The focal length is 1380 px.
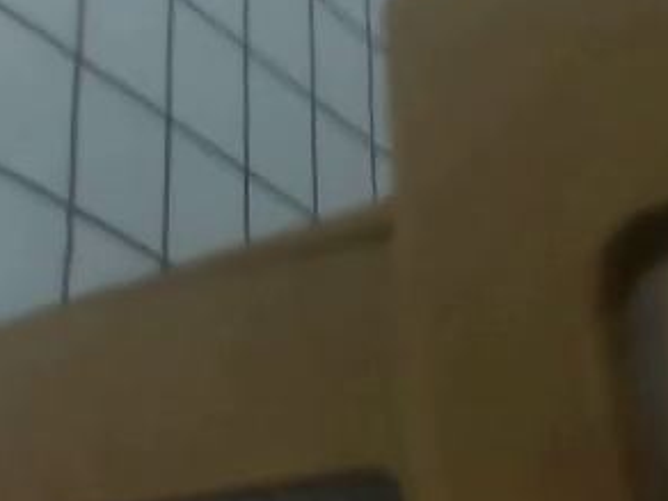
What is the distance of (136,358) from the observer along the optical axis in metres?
0.266

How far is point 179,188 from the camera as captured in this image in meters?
0.417

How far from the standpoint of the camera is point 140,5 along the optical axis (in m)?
0.430

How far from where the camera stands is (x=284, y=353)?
24.8 cm

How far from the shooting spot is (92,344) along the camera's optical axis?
0.897 ft

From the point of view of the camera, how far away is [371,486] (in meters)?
0.233

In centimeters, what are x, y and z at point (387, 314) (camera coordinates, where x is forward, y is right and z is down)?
(23.9, 0.9, 1.1)

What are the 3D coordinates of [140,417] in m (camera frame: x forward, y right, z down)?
(0.260, -0.037, 0.032)

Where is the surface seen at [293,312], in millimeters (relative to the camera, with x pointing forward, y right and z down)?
(250, -7, 11)

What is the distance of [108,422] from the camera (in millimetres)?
264

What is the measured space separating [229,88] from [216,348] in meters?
0.218

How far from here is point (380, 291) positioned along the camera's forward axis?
0.792 ft

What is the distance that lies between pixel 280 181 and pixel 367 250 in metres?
0.228

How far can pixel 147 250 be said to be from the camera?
1.291 ft

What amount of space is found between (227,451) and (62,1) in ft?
0.632

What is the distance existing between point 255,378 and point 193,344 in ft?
0.056
